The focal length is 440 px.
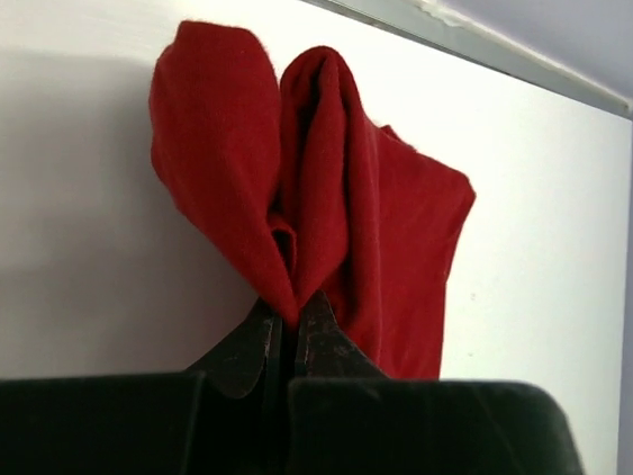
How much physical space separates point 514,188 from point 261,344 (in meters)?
0.388

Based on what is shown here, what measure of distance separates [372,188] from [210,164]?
0.055 meters

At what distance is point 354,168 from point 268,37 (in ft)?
0.398

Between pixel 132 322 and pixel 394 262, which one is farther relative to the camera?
pixel 394 262

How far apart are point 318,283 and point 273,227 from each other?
20 millimetres

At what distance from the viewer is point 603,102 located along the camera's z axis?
585 mm

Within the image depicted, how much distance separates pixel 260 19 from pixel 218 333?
0.158m

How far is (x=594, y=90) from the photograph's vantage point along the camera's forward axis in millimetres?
560

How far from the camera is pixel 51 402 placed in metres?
0.033

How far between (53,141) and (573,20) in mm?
421

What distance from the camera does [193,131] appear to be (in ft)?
0.386

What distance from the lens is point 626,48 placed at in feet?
1.497

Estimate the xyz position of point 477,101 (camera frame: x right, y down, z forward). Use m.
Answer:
(0.133, -0.112, 0.363)

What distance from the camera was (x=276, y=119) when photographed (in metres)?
0.130

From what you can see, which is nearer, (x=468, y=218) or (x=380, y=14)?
(x=380, y=14)

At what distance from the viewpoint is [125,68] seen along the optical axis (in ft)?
0.591

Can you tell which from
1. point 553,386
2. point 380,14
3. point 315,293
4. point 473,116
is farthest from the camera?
point 553,386

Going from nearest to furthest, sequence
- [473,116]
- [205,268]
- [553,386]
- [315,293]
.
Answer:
[315,293] < [205,268] < [473,116] < [553,386]

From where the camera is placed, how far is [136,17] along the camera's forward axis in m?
0.182

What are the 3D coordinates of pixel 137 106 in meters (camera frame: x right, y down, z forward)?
(-0.075, -0.055, 0.184)

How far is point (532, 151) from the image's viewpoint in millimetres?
437

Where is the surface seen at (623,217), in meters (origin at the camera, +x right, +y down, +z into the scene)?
(0.469, -0.030, 0.666)
